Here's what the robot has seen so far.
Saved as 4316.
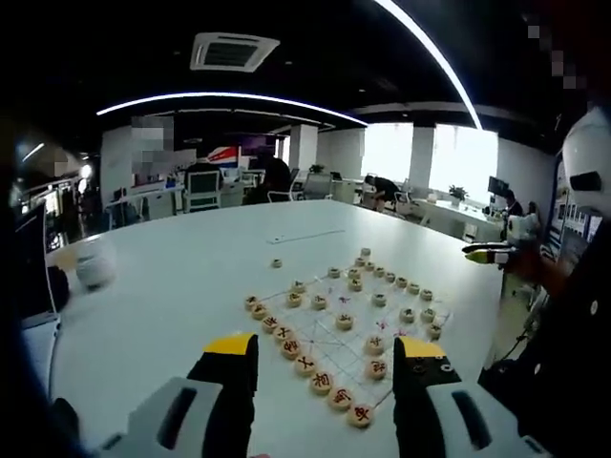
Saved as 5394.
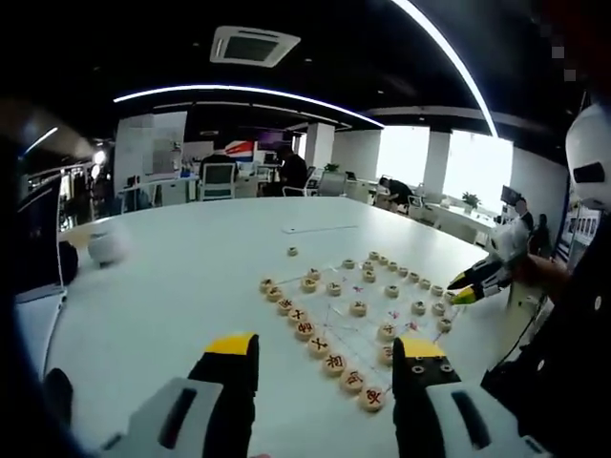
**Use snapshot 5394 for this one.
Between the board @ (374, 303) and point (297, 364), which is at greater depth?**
The board @ (374, 303).

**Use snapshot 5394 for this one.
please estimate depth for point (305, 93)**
3.43 m.

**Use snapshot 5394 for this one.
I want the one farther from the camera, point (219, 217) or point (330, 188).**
Point (330, 188).

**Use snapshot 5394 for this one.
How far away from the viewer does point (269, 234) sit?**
0.56 m.

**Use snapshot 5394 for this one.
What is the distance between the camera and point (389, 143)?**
4.73 m.

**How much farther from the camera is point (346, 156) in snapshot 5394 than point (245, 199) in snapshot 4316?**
3.28 m.

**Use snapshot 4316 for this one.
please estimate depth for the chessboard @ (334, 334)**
0.27 m.

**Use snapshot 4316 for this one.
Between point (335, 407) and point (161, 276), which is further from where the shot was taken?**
Point (161, 276).

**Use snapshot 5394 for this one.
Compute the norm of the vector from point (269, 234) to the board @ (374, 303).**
0.36 m.

